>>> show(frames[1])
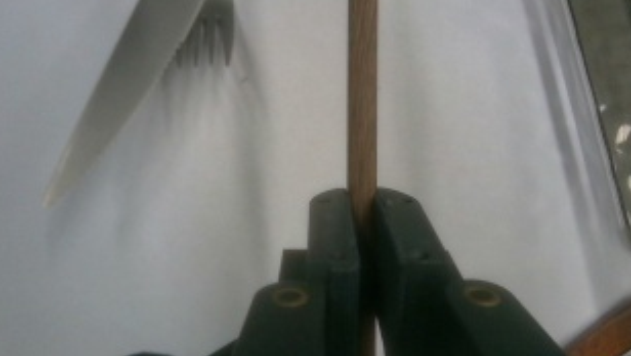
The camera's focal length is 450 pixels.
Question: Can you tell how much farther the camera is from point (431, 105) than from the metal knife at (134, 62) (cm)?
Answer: That's about 4 centimetres.

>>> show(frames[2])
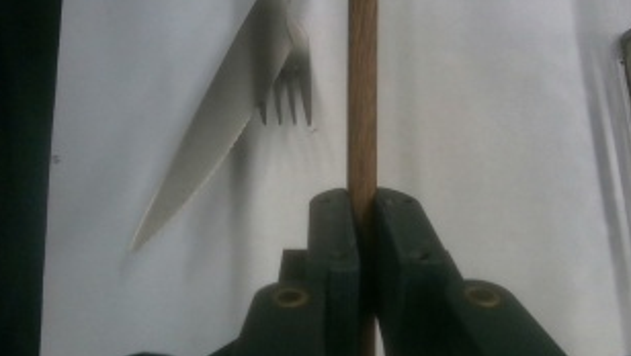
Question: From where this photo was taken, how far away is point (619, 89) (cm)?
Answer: Roughly 22 centimetres from the viewpoint.

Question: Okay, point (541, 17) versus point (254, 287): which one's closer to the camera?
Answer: Point (254, 287) is nearer.

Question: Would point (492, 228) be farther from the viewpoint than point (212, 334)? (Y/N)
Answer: Y.

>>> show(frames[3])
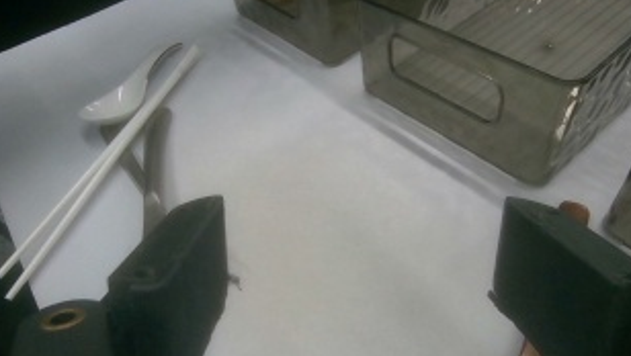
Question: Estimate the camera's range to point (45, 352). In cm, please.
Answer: Roughly 6 centimetres.

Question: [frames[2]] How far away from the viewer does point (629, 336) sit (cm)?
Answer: 19 centimetres from the camera.

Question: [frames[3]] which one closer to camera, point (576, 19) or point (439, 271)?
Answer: The nearer one is point (439, 271).

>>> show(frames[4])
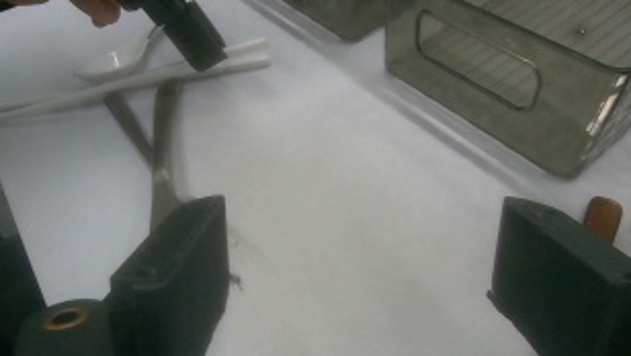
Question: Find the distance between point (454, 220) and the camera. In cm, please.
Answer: Roughly 24 centimetres.

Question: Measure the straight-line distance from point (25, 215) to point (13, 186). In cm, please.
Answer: Approximately 3 centimetres.

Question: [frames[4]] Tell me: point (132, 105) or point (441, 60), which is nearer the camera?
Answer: Point (441, 60), I think.

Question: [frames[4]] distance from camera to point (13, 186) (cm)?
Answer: Looks like 29 centimetres.

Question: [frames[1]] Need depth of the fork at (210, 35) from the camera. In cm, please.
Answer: Estimated at 18 centimetres.

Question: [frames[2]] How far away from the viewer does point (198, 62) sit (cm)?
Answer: Looks like 18 centimetres.

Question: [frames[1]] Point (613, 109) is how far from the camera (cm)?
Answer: Its depth is about 20 centimetres.

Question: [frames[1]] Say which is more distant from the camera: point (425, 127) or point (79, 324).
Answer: Point (425, 127), I'd say.

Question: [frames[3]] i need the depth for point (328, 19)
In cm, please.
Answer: Roughly 34 centimetres from the viewpoint.

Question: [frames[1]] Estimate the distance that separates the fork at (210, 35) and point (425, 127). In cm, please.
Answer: Somewhere around 10 centimetres.

